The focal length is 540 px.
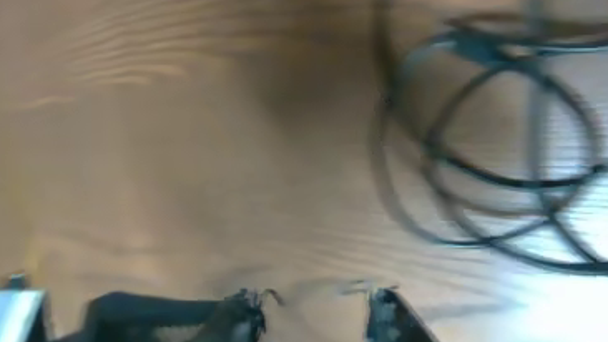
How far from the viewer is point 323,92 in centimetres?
40.0

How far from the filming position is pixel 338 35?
1.237ft

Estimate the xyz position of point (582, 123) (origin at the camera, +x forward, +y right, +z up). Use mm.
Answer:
(286, 148, 25)

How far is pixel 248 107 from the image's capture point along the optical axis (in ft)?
1.508

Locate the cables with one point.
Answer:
[487, 48]

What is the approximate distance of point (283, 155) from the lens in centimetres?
44.6

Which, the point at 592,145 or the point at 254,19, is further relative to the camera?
the point at 254,19

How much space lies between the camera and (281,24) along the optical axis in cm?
41.1

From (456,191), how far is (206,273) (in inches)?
12.18

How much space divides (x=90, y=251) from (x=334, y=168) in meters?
0.483

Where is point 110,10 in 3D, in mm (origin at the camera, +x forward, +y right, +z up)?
(569, -208, 173)

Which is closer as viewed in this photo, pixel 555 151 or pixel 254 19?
pixel 555 151

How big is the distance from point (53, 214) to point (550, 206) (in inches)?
28.46

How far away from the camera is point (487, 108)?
31.9 cm

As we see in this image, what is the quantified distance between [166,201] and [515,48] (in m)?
0.404

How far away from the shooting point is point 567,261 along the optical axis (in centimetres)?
31.1

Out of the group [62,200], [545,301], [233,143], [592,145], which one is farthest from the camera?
[62,200]

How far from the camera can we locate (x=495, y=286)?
34.5 cm
